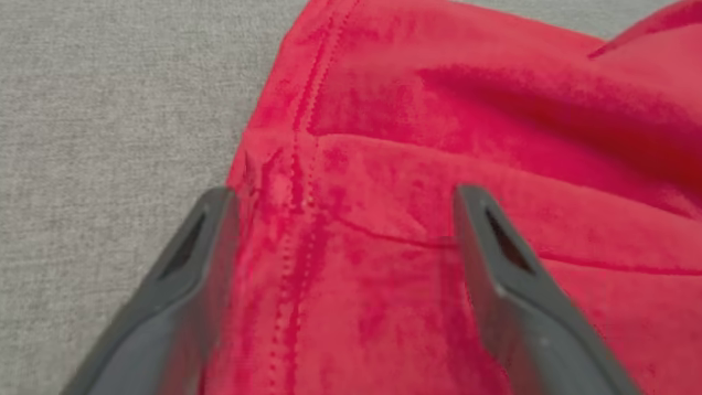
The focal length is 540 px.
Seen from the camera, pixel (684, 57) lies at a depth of 0.154 metres.
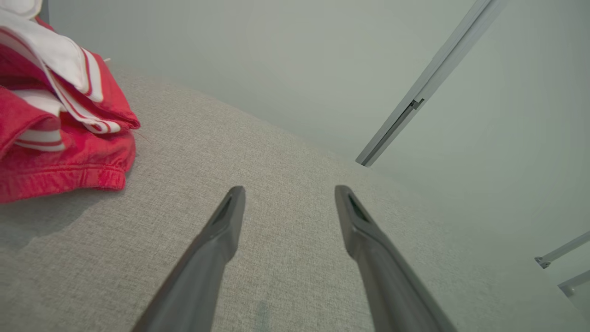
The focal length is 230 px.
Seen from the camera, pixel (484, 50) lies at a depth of 0.558 metres.
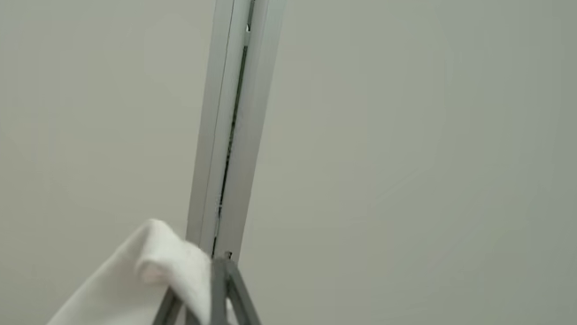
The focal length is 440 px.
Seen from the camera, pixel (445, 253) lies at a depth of 0.524 metres.
